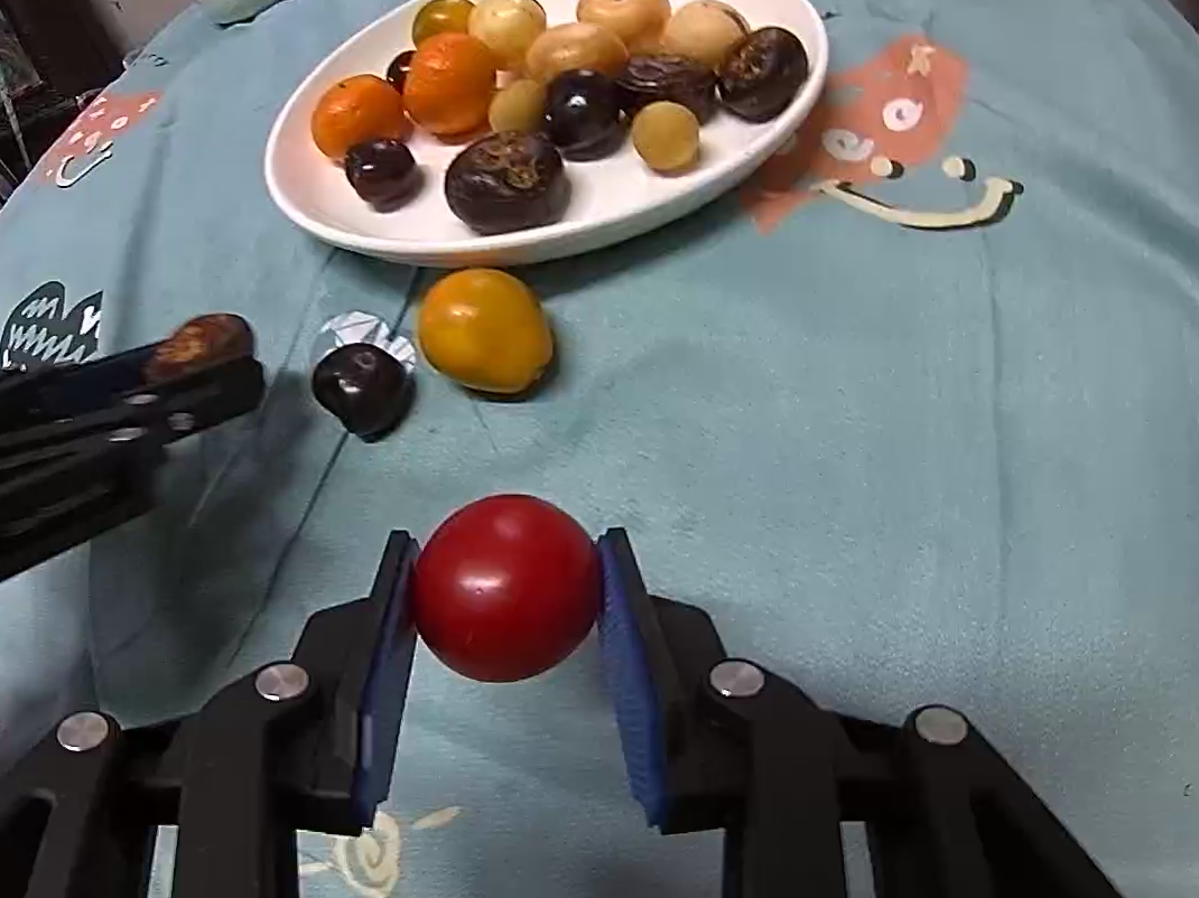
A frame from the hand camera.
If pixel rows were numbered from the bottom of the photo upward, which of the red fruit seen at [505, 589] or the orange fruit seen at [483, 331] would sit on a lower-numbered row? the red fruit
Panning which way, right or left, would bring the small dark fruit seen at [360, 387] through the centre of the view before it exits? left
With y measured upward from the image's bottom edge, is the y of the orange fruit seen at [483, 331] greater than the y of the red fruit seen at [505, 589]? yes
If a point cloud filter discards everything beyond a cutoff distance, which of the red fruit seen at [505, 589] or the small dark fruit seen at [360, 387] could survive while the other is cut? the red fruit
